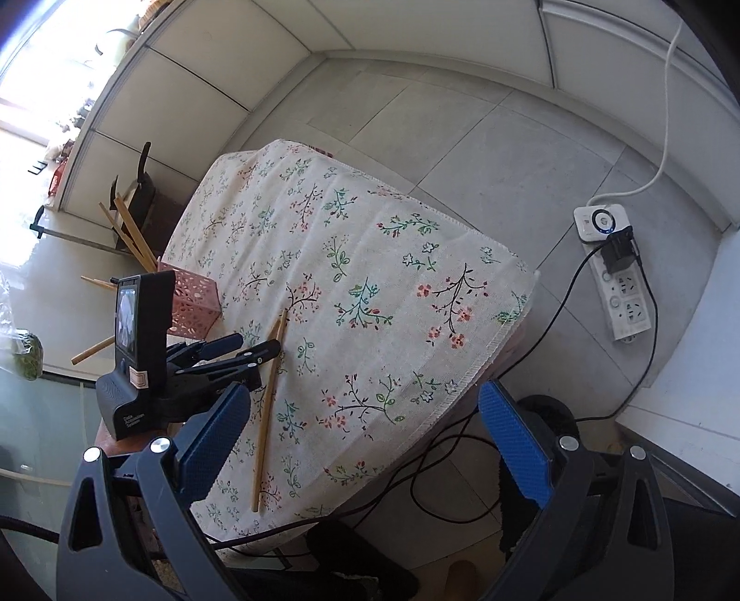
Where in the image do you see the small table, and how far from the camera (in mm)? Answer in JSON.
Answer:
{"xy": [463, 323], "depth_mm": 187}

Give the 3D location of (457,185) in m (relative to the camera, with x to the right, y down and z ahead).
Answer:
(0.179, -0.237, 0.504)

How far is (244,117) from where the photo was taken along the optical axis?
3.276 ft

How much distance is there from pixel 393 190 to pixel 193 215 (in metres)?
0.47

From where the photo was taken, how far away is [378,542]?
1.378ft

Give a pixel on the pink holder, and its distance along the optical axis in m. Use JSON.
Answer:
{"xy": [194, 305], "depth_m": 0.325}

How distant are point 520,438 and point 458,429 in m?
0.39

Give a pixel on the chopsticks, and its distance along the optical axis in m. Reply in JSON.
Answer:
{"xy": [268, 398], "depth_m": 0.271}

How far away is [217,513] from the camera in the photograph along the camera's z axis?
29.3 centimetres

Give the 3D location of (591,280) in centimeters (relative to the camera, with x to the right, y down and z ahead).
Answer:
(35.4, -4.0, 34.3)

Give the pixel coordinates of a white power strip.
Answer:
(615,277)

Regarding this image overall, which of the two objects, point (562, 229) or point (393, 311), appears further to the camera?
point (562, 229)

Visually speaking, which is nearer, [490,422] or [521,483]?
[521,483]

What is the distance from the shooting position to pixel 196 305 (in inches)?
12.87

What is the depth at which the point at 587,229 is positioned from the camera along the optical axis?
1.040 feet

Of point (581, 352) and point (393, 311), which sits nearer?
point (393, 311)

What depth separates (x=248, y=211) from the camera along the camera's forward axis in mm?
380

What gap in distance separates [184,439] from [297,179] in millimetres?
333

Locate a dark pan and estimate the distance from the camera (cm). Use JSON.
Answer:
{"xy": [139, 194], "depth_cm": 73.7}

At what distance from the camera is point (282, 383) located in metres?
0.27

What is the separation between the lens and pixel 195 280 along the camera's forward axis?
35.6 centimetres

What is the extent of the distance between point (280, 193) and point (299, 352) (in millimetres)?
216
